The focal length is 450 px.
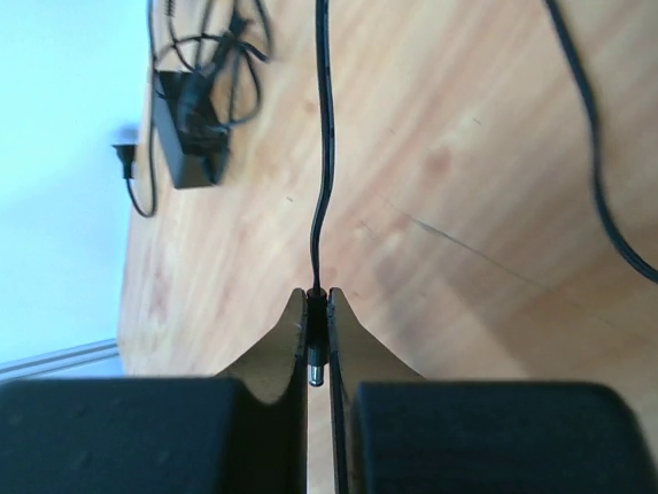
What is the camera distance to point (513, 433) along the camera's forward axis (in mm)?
32

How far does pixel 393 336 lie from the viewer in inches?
7.13

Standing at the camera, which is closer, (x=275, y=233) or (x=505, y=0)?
(x=505, y=0)

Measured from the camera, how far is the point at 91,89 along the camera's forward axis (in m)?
0.45

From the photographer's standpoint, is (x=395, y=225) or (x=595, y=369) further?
(x=395, y=225)

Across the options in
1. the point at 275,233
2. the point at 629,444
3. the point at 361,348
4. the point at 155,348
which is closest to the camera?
the point at 629,444

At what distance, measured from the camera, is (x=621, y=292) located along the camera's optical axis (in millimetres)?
108

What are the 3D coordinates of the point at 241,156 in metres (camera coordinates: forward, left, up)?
(0.281, 0.055, 0.057)

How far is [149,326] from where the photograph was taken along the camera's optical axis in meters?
0.60

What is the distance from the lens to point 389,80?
16.5cm

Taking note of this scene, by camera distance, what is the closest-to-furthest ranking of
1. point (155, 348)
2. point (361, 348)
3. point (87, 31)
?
point (361, 348) < point (87, 31) < point (155, 348)

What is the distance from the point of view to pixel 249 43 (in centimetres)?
25.0

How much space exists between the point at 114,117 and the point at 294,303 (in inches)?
17.70

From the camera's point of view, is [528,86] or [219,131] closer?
[528,86]

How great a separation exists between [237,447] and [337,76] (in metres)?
0.18

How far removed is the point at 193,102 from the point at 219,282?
0.435ft

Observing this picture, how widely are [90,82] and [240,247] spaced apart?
0.28 m

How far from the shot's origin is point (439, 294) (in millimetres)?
158

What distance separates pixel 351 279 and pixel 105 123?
417 mm

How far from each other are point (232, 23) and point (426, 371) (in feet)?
0.72

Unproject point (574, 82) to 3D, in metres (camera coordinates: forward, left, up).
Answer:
(0.111, -0.062, 0.041)

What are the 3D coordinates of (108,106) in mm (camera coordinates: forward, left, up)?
(474, 238, 152)

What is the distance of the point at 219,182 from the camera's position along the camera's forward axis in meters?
0.31
